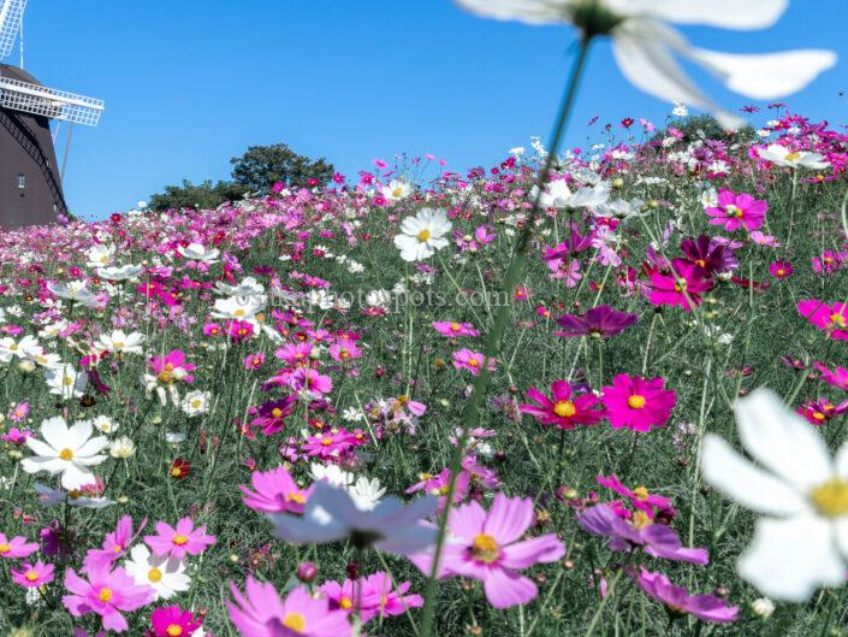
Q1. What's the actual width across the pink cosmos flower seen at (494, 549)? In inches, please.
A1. About 3.3in.

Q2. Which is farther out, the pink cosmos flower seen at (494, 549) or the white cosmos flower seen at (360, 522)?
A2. The pink cosmos flower.

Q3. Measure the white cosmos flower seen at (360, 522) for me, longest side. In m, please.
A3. About 0.063m.

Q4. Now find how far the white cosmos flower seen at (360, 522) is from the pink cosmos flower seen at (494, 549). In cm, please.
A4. About 17.2cm.

